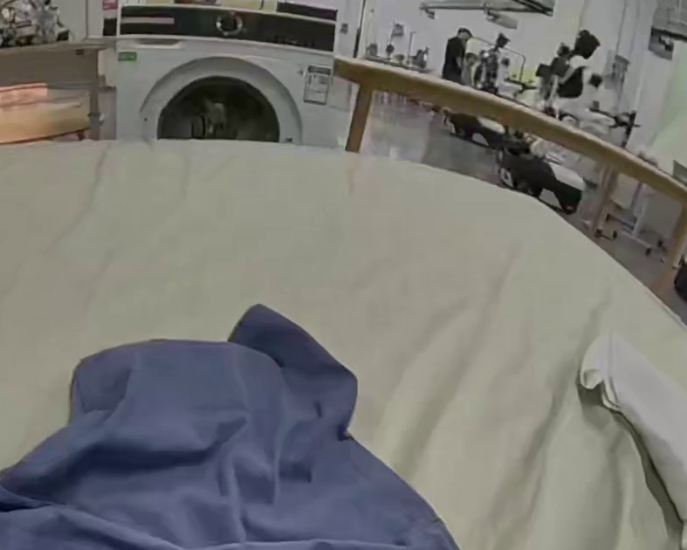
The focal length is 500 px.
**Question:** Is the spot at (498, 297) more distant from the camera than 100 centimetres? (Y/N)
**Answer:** N

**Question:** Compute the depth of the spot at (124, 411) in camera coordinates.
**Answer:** roughly 22.4 centimetres

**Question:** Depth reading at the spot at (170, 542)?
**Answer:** roughly 17.6 centimetres

